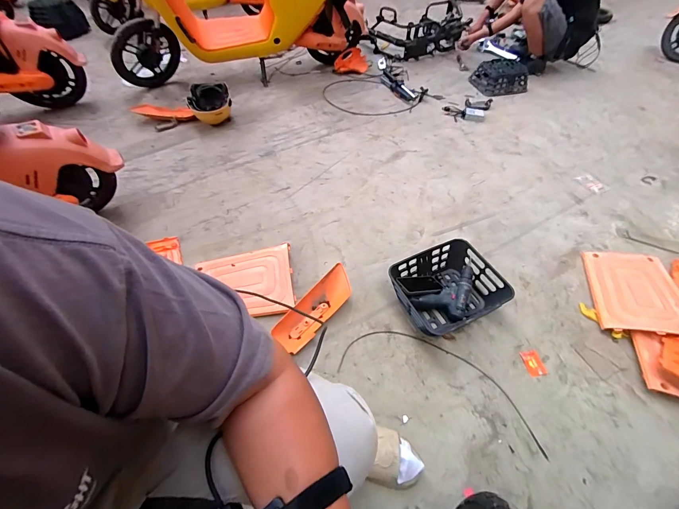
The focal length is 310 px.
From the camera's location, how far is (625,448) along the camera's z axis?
782mm

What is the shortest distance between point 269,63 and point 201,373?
91.64 inches

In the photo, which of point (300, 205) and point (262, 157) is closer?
point (300, 205)

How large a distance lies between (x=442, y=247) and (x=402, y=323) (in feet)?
0.94

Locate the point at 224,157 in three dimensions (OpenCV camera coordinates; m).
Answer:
(-0.514, -0.433, 1.404)

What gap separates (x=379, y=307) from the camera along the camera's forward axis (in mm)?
1008

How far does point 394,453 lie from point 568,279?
0.83 m

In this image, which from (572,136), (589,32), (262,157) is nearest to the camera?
(262,157)

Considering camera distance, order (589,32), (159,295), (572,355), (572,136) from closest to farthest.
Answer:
1. (159,295)
2. (572,355)
3. (572,136)
4. (589,32)

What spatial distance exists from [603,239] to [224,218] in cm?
143.8

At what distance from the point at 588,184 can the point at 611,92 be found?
103.4 centimetres

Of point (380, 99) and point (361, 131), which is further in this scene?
point (380, 99)

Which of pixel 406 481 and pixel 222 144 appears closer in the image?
pixel 406 481

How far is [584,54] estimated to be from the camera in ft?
6.71

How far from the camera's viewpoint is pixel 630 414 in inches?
32.57

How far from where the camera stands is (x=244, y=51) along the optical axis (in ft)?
5.82

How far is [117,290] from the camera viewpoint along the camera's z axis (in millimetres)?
180

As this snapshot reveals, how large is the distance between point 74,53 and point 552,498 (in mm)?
2433

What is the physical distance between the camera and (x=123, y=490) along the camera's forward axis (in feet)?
1.19

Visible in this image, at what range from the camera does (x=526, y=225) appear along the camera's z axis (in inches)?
48.18

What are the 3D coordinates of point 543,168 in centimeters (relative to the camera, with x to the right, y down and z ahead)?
(92.7, -39.0, 142.9)

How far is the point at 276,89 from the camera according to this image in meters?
1.83

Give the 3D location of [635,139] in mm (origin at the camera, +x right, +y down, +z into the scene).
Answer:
(1476, -573, 1568)
